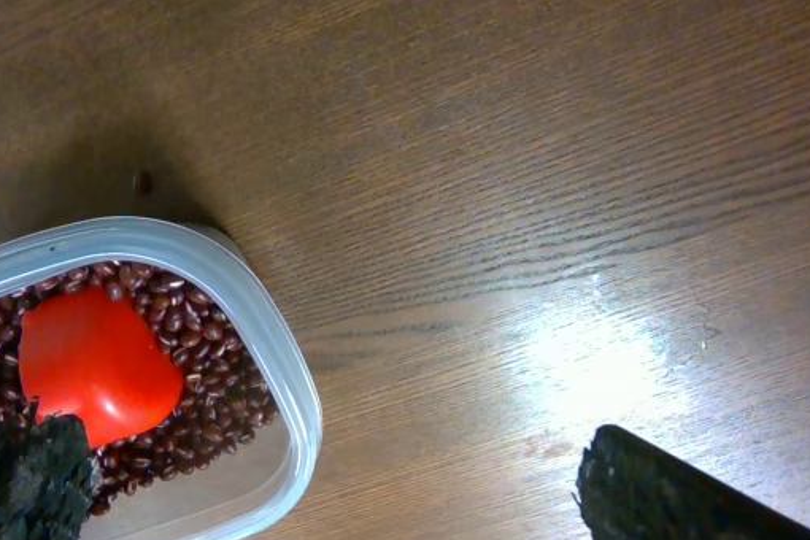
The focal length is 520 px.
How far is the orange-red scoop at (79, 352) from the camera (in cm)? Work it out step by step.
True size ≈ 5.5 cm
Opposite edges: (43, 302), (137, 432)
Size in pixels = √((137 − 43)² + (432 − 302)²) = 160 px
Distance from the camera = focal length × true size ÷ size in pixels = 520 × 5.5 ÷ 160 = 17.9 cm
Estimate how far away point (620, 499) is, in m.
0.08
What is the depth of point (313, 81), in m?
0.19
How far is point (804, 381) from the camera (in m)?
0.25
